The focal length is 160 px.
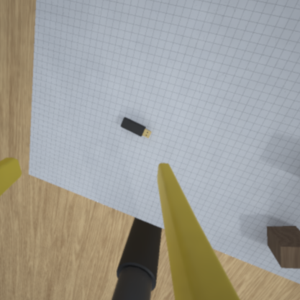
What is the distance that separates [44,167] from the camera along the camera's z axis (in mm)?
329

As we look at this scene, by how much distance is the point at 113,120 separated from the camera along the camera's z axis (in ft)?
0.904

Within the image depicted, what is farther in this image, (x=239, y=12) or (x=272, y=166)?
(x=272, y=166)

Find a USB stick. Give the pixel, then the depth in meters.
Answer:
(135,127), 0.264 meters

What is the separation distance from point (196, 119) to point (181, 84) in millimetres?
58

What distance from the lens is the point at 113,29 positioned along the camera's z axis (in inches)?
9.13

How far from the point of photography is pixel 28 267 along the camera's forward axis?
1.461m

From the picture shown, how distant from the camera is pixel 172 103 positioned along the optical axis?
254mm

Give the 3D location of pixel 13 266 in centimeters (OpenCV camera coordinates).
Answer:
(-134.5, 113.6, 150.0)

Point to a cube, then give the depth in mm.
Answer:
(290,247), 257 mm

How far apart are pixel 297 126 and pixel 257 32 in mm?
136

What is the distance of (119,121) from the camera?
27.5 cm

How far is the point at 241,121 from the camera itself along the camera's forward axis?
250 mm

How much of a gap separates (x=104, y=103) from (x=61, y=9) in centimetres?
15.3

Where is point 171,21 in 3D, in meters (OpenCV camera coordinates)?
(0.028, -0.175, 0.221)

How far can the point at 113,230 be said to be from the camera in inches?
45.38

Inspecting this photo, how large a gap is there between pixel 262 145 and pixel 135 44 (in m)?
0.239
